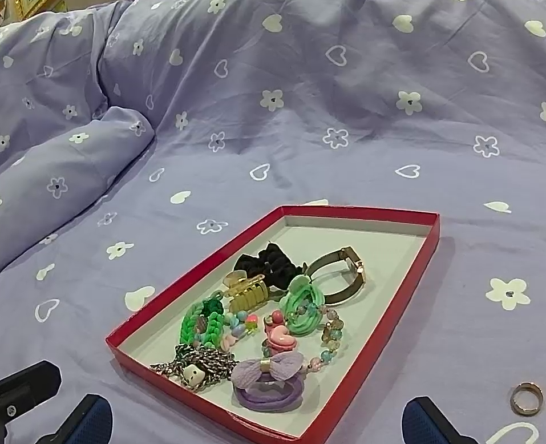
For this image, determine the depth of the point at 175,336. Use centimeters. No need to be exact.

30 cm.

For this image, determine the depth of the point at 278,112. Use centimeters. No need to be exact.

61 cm.

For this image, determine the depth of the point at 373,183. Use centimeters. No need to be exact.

47 cm.

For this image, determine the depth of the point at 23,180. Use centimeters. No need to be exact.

58 cm.

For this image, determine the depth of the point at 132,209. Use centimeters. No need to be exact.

60 cm.

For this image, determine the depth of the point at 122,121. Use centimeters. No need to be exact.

78 cm.

